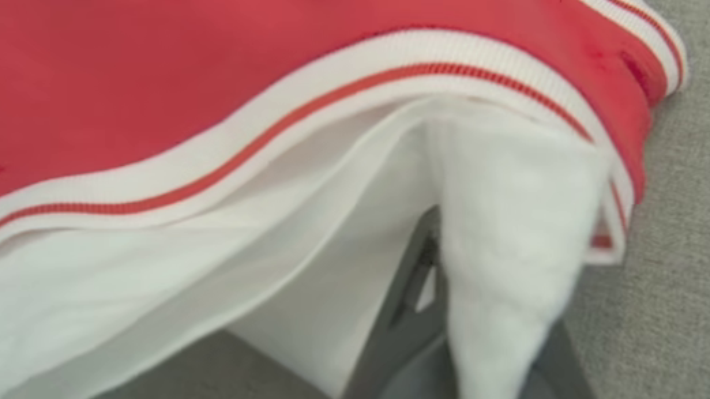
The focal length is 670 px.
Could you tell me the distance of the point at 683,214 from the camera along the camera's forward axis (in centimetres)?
14.3

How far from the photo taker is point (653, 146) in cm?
15.5

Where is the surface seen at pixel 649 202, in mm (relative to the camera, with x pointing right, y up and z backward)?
(67, -1, -146)

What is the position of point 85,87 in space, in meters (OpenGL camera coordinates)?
(-0.066, 0.028, -0.174)

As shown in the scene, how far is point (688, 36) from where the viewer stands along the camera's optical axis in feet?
0.57

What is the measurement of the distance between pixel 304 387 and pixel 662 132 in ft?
0.34

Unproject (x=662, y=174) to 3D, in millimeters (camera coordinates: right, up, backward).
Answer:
(73, 6, -150)

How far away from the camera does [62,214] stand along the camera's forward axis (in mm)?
146

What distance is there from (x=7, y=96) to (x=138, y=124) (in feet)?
0.14

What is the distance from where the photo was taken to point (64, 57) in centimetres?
18.1

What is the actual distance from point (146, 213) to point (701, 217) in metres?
0.12

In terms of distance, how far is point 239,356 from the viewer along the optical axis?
14.7cm

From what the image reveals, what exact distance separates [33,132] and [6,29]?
0.04 meters

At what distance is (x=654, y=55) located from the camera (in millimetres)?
153

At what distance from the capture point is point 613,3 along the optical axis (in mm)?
162

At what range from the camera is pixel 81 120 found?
169 mm

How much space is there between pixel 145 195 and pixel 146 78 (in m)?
0.04

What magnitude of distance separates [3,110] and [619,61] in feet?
0.50
